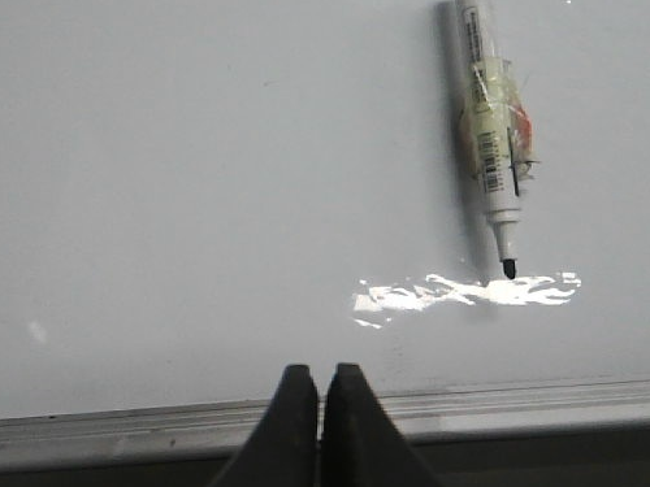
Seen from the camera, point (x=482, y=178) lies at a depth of 25.2 cm.
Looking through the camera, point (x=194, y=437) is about 25.1 cm away.
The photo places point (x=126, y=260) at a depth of 26.5 cm.
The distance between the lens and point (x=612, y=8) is 28.3 cm.
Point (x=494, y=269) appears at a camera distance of 26.8 cm.
